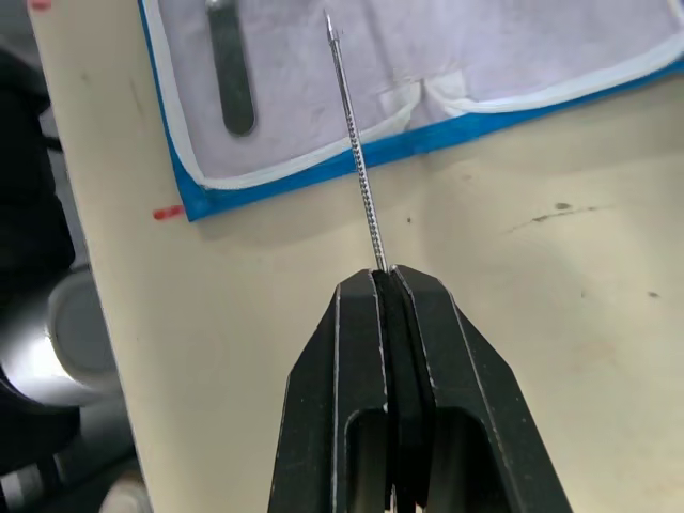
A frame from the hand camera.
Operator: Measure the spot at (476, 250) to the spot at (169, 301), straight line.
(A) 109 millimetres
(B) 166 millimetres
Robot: (A)
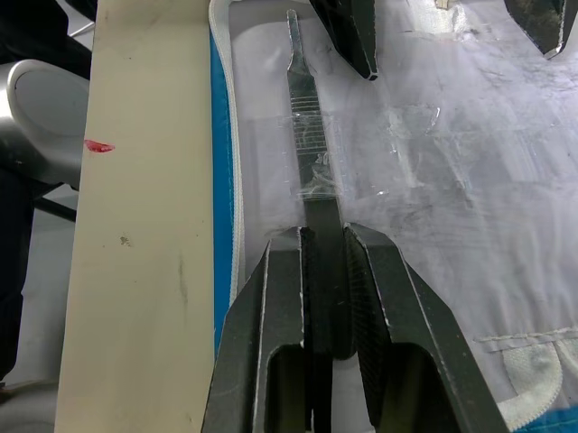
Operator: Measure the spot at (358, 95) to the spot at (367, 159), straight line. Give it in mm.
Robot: 26 millimetres
